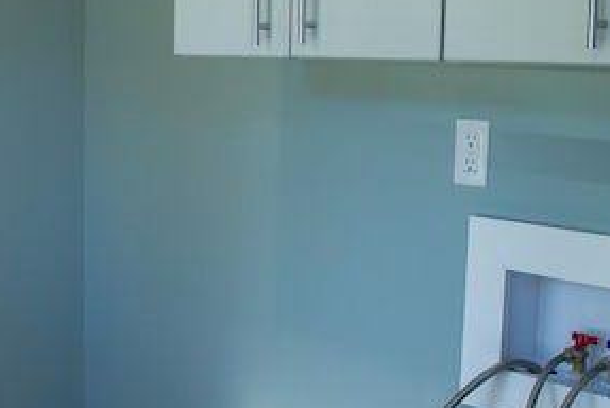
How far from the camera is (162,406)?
9.85 feet

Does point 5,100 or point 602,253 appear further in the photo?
point 5,100

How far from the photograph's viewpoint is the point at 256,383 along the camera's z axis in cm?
274

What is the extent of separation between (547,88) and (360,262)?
1.84 feet

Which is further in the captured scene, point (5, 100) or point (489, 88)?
point (5, 100)

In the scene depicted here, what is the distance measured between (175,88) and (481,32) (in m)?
1.23

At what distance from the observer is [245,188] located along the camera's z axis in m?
2.73

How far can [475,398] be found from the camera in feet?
7.42

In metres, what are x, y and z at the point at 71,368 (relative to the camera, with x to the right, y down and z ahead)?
(-0.62, 0.44, 3.21)

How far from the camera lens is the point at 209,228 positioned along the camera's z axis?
2.83 metres

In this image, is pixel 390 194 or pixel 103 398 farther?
pixel 103 398

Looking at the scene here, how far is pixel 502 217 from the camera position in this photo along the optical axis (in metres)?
2.20

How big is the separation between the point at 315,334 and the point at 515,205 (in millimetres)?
593

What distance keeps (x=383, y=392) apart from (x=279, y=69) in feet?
2.36

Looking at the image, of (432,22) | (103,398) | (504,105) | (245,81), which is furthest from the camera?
(103,398)

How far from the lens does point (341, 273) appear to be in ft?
8.26

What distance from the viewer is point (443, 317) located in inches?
91.0

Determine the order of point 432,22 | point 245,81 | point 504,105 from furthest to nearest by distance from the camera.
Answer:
point 245,81
point 504,105
point 432,22

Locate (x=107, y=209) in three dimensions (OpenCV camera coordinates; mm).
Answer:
(-512, 14, 3119)

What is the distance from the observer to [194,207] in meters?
2.86

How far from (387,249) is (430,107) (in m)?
0.30

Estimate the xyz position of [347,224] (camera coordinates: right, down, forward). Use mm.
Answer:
(85, 41, 2494)

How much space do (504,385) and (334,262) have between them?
18.9 inches
